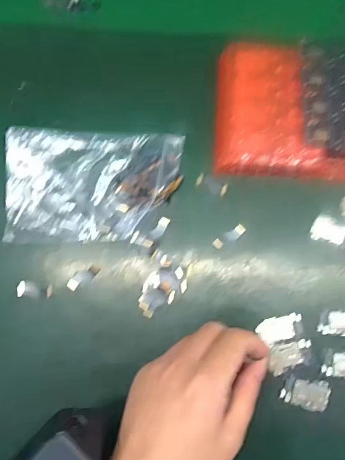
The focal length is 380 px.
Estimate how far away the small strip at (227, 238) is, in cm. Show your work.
Opposite edges: (213, 247), (245, 227)
True span ≈ 3.3 cm
Apparent span = √((245 - 213)² + (247 - 227)²) = 38 px
Distance from the camera = focal length × true span / apparent span = 380 × 3.3 / 38 = 33.0 cm
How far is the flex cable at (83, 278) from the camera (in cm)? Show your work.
Opposite edges: (66, 287), (99, 267)
True span ≈ 3.2 cm
Apparent span = √((99 - 66)² + (287 - 267)²) = 39 px
Distance from the camera = focal length × true span / apparent span = 380 × 3.2 / 39 = 31.2 cm
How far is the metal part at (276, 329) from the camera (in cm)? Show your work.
Opposite edges: (255, 331), (301, 319)
True span ≈ 4.1 cm
Apparent span = √((301 - 255)² + (331 - 319)²) = 48 px
Distance from the camera = focal length × true span / apparent span = 380 × 4.1 / 48 = 32.5 cm
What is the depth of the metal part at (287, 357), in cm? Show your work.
Opposite edges: (269, 356), (310, 356)
True span ≈ 3.4 cm
Apparent span = 310 - 269 = 41 px
Distance from the camera = focal length × true span / apparent span = 380 × 3.4 / 41 = 31.5 cm
